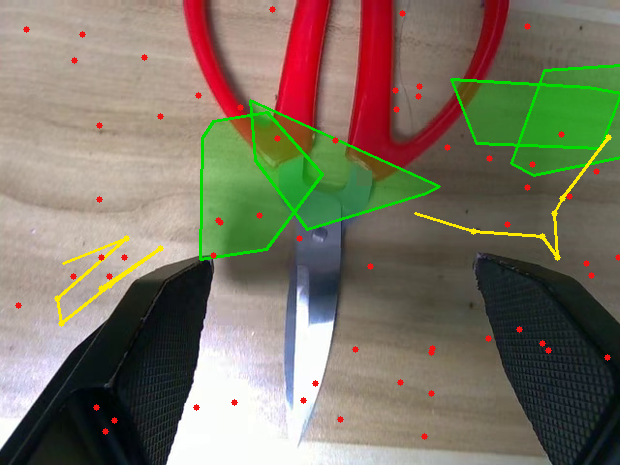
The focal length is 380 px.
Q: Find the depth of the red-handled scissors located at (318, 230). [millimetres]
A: 112mm
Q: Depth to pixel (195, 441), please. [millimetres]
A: 115mm
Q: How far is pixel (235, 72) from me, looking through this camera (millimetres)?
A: 115mm
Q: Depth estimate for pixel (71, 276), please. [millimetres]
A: 113mm
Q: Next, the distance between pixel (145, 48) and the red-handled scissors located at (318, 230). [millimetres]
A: 76mm
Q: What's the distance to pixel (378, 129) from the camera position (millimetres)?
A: 111mm
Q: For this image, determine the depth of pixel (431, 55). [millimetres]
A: 119mm
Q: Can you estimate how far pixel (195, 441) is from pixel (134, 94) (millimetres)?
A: 107mm
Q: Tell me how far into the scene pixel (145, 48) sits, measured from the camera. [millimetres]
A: 114mm
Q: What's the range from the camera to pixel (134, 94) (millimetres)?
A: 114mm
